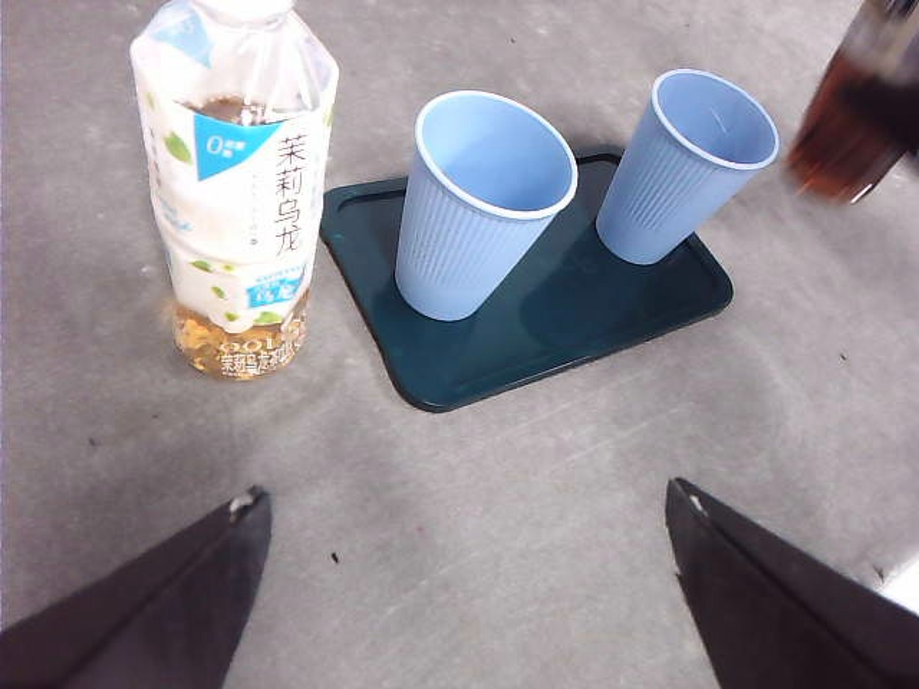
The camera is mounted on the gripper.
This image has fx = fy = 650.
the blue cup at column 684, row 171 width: 2.8 inches
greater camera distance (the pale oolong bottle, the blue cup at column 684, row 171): the blue cup
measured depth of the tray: 16.6 inches
